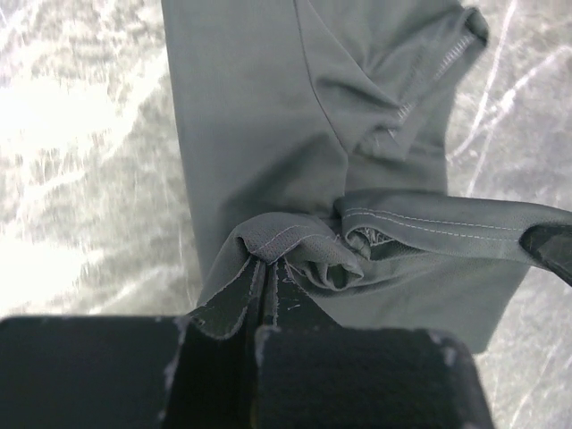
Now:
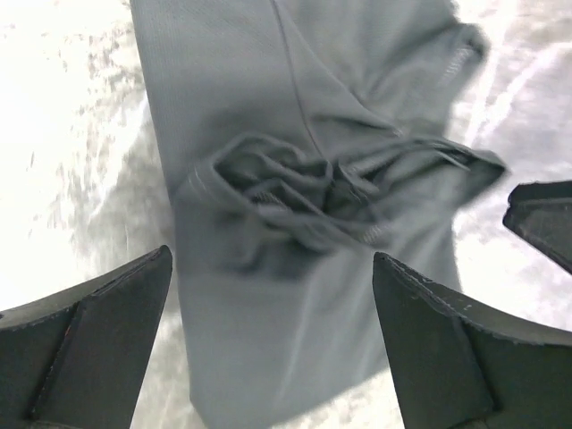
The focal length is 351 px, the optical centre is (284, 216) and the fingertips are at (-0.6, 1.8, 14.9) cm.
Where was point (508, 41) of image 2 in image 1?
[513, 38]
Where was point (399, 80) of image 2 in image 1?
[402, 58]
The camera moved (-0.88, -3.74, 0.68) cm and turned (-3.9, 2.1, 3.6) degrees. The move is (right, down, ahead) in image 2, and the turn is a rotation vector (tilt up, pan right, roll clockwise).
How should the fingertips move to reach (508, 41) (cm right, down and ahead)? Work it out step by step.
Same point in image 1: (513, 38)
Lens distortion: small
With the camera's turn undone = (513, 38) rotated by (3.9, -2.1, -3.6) degrees = (491, -3)
Parallax in y = -3 - 41 = -44 px
Pixels from centre = -3 - 216 = -219 px
Depth = (focal length * move down - pixels from centre * move ahead) / parallax = (351 * (-3.74) - (-219) * 0.68) / (-44) = (-1312.74 - (-148.92)) / (-44) = -1163.82 / (-44) = 26.5 cm
Right of the camera: about 17.2 cm
Down from the camera: about -13.5 cm
Offset = (right, down, depth) - fingertips = (17.2, -13.5, 26.5) - (-0.6, 1.8, 14.9) = (17.8, -15.3, 11.6) cm
If I closed now, would that point be between the fingertips? no
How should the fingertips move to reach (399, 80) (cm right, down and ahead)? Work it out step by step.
Same point in image 1: (402, 58)
Lens distortion: small
With the camera's turn undone = (402, 58) rotated by (3.9, -2.1, -3.6) degrees = (381, 23)
Parallax in y = 23 - 80 = -57 px
Pixels from centre = 23 - 216 = -193 px
Depth = (focal length * move down - pixels from centre * move ahead) / parallax = (351 * (-3.74) - (-193) * 0.68) / (-57) = (-1312.74 - (-131.24)) / (-57) = -1181.5 / (-57) = 20.7 cm
Right of the camera = (x - centre x) * depth / focal length = (399 - 284) * 20.7 / 351 = 6.8 cm
Down from the camera = (y - centre y) * depth / focal length = (80 - 216) * 20.7 / 351 = -8.0 cm
Offset = (right, down, depth) - fingertips = (6.8, -8.0, 20.7) - (-0.6, 1.8, 14.9) = (7.4, -9.8, 5.8) cm
If I closed now, would that point be between the fingertips? no
